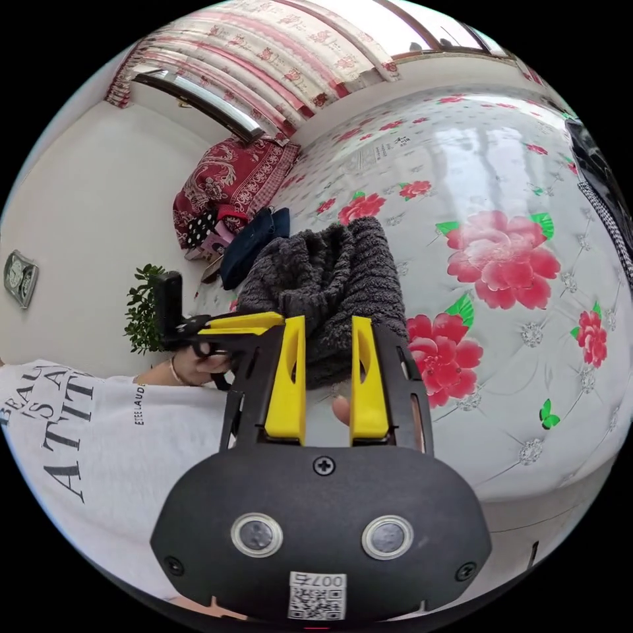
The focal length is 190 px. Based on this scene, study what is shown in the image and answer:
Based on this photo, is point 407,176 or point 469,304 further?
point 407,176

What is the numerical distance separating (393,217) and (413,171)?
219 millimetres

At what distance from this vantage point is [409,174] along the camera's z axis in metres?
0.394

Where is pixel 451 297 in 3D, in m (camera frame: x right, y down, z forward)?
(0.203, -0.042, 0.241)

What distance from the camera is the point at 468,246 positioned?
0.242 metres

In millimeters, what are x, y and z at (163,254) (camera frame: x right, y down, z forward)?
(-1260, -575, 1123)

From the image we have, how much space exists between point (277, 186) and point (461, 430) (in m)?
1.684

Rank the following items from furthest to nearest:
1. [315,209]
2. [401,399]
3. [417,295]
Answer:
[315,209] > [417,295] > [401,399]

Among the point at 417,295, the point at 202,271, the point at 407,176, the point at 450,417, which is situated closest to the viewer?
the point at 450,417

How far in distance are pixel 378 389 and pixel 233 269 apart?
2.699 ft

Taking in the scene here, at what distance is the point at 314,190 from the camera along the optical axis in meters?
0.738

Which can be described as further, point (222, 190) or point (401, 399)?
point (222, 190)

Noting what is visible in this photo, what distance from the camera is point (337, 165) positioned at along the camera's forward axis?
2.370 ft

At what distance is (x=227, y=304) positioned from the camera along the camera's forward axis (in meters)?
0.822

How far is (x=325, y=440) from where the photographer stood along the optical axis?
282mm

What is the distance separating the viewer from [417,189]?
1.176 ft

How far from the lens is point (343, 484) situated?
4.0 centimetres

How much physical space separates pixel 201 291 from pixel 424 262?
1.479 metres

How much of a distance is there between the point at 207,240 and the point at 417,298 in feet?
4.204

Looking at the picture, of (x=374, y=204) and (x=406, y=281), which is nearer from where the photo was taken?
(x=406, y=281)

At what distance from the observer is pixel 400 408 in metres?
0.065

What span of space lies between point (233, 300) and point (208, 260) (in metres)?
0.885

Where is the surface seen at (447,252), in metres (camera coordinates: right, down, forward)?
(0.226, -0.129, 0.267)
